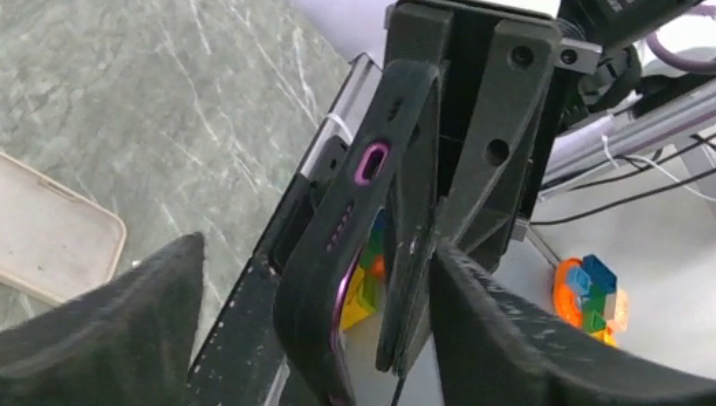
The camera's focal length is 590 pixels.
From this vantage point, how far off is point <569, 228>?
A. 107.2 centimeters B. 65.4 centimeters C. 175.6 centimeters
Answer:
A
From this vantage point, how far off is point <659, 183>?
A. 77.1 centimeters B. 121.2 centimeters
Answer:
A
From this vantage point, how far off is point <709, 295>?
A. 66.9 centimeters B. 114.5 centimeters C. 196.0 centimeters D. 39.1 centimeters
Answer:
B
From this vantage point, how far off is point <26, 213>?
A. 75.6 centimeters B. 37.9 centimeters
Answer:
B
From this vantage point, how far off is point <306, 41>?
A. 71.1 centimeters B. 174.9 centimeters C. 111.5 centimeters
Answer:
A
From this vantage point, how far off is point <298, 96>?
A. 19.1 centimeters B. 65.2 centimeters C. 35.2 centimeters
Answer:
B
